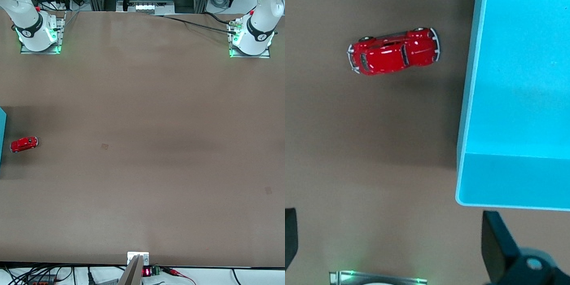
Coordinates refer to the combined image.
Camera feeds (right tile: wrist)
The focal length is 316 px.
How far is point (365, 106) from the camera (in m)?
0.45
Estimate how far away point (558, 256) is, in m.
0.57
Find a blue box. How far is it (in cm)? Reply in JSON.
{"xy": [541, 180], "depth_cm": 43.3}
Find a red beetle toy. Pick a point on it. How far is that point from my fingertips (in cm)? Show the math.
Where the fingertips would meet: at (392, 218), depth: about 16.4 cm
Red beetle toy: at (393, 53), depth: about 38.0 cm
Ahead = object depth - fingertip depth = 38.0 - 16.4 = 21.6 cm
Right of the fingertips: about -1.3 cm
Down from the fingertips: about -12.1 cm
Distance = sqrt(ahead^2 + right^2 + down^2) = sqrt(21.6^2 + (-1.3)^2 + (-12.1)^2) = 24.8 cm
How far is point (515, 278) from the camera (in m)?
0.10
